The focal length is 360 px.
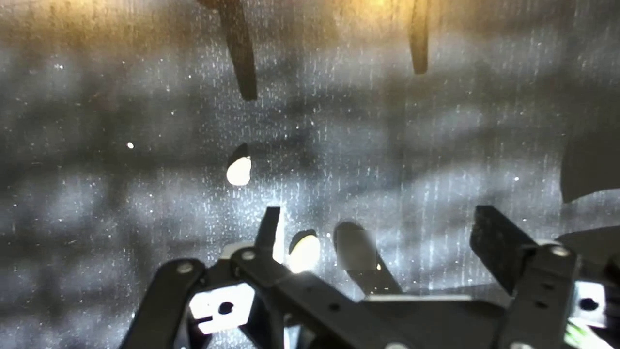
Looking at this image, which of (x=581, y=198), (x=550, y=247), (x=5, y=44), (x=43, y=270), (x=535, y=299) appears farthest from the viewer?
(x=581, y=198)

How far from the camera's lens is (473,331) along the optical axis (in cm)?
8.5

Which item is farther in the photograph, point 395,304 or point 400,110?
point 400,110

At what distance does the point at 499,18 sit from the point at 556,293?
0.509 ft

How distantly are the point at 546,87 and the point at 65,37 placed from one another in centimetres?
25.0

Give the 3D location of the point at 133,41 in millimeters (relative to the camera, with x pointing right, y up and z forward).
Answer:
(-87, 66, 173)

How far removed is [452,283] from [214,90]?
0.177 metres

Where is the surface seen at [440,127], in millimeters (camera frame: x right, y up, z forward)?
(70, 28, 196)

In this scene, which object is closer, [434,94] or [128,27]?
[128,27]

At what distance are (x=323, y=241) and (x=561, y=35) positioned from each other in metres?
0.172

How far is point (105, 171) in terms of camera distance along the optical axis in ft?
0.603

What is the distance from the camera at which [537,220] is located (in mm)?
213

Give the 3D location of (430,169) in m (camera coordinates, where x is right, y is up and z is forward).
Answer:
(0.066, 0.004, 0.200)

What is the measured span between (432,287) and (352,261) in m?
0.053

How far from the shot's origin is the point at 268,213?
148 millimetres

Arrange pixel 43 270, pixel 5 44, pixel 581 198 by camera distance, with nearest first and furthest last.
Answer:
pixel 5 44
pixel 43 270
pixel 581 198

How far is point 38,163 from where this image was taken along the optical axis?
0.180 m

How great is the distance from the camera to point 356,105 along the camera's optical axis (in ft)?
0.622

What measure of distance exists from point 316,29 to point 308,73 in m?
0.022

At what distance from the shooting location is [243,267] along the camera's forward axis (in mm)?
109

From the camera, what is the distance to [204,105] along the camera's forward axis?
18.2 cm

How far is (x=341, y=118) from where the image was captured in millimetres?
190
